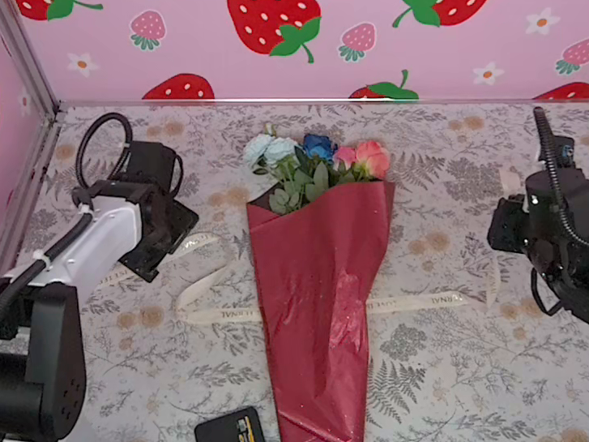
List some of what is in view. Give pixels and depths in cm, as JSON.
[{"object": "white fake flower stem", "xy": [267, 149], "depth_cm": 108.9}, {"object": "blue fake rose stem", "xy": [320, 146], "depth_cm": 108.0}, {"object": "dark red wrapping paper", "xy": [321, 262], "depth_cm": 92.8}, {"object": "large pink fake rose stem", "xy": [373, 160], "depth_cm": 109.4}]
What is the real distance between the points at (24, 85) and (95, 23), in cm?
21.5
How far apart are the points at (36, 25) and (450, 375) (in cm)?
96.7
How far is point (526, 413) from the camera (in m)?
0.848
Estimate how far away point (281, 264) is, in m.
0.965
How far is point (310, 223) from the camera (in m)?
0.967
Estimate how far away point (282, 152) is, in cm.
107.6
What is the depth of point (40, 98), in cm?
123.2
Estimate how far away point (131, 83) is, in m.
1.238
